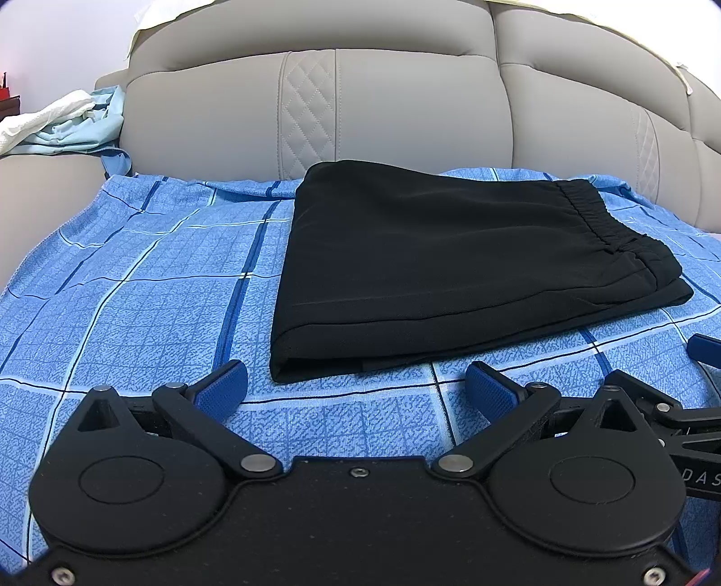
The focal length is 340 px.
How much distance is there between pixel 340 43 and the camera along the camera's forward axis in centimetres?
42.5

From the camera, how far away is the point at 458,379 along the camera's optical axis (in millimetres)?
147

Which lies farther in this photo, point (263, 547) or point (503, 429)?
point (503, 429)

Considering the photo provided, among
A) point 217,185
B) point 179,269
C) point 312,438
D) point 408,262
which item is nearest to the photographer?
point 312,438

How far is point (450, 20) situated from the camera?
1.368 feet

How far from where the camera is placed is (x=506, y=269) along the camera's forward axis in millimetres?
188

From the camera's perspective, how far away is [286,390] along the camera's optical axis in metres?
0.142

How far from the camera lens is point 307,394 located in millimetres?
140

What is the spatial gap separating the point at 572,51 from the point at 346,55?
17.19 inches

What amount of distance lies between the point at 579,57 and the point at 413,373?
680 millimetres

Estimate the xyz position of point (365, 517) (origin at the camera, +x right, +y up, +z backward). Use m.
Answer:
(0.001, -0.038, -0.047)

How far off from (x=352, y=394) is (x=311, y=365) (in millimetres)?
22

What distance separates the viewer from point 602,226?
0.237m

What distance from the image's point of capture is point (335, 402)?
13.8cm

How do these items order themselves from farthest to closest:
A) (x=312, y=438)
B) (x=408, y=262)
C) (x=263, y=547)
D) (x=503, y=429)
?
(x=408, y=262), (x=312, y=438), (x=503, y=429), (x=263, y=547)

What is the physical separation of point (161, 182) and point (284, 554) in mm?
505

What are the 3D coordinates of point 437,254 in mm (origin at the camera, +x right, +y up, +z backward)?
(48, 21, -202)

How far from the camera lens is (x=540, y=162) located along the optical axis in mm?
474

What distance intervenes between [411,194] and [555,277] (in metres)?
0.146

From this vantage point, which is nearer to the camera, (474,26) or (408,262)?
(408,262)

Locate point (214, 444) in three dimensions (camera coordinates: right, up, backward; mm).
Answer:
(-32, -35, -66)

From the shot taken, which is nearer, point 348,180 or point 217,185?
point 348,180

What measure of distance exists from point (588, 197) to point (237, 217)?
35.5 centimetres
